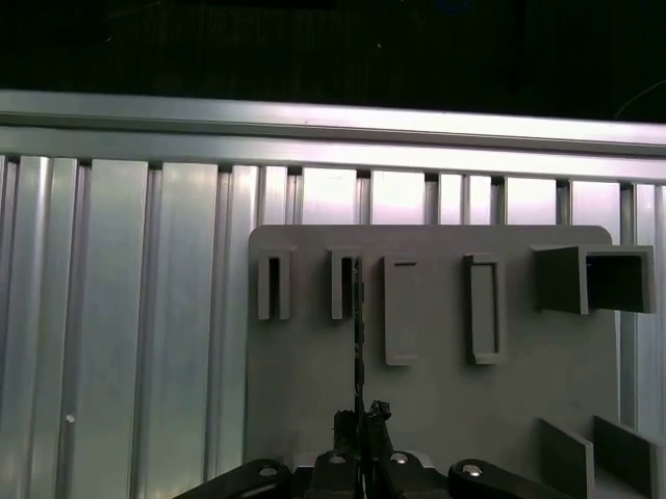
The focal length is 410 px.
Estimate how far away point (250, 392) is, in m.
0.222
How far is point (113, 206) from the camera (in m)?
0.228
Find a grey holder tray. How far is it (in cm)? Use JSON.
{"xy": [491, 358], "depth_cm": 21.7}
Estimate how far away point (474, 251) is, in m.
0.231
